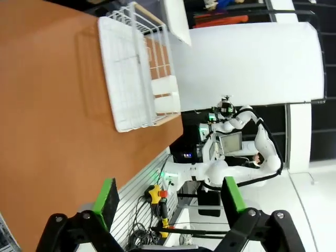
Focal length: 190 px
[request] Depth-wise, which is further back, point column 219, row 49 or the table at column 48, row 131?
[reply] point column 219, row 49
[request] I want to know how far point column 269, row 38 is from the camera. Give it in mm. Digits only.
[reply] 1605
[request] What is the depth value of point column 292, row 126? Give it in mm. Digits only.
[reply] 3513
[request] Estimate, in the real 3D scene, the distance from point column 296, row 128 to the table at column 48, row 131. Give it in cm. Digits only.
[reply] 437.5
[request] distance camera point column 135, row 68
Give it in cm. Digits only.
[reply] 76.1
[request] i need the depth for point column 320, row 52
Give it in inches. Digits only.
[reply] 57.0
